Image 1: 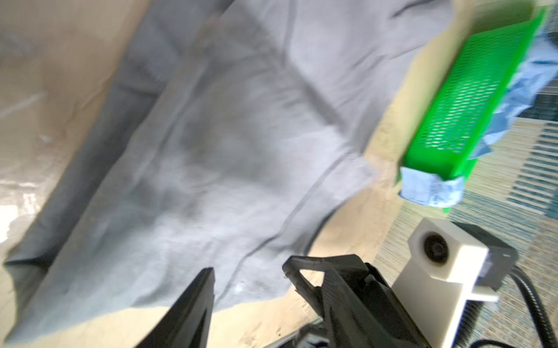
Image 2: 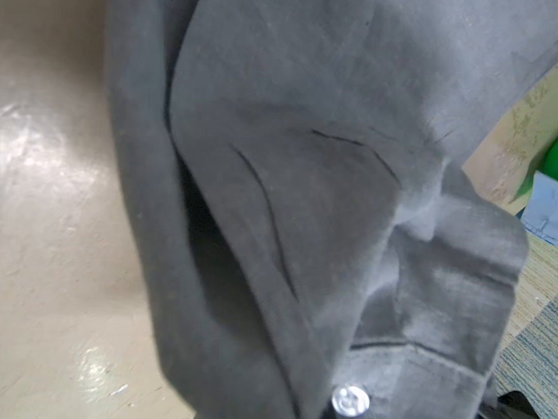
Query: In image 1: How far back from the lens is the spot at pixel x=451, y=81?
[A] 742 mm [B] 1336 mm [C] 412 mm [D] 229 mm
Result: C
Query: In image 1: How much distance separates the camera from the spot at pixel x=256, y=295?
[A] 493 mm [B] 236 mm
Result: B
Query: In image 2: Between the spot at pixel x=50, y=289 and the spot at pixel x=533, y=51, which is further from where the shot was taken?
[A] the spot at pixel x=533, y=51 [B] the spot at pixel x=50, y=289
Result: A
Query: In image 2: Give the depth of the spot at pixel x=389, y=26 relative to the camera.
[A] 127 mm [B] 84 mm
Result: A
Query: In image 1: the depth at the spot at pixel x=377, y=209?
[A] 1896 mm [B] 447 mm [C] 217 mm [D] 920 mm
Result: B
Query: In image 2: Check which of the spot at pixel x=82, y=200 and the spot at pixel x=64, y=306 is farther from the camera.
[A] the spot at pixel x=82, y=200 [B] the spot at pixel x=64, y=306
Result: B
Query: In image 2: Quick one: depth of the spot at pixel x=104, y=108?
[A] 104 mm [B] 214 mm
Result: A
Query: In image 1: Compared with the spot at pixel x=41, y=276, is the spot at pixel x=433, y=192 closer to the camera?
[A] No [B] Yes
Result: A
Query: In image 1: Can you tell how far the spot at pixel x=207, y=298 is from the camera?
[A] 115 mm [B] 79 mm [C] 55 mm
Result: B
